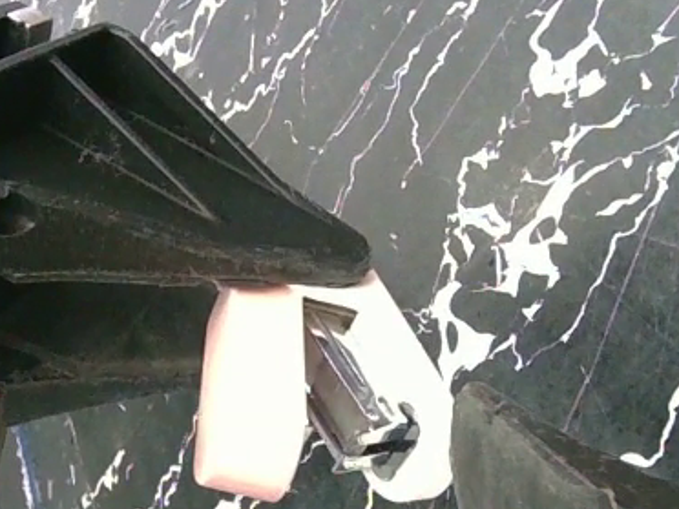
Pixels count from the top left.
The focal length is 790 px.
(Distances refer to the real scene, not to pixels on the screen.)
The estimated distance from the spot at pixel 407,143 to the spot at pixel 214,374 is 15 cm.
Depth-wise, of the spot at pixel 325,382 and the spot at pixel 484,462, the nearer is the spot at pixel 484,462.
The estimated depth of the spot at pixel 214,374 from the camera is 15 cm.
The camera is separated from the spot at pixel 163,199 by 16 cm.
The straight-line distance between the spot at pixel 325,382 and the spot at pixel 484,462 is 5 cm.
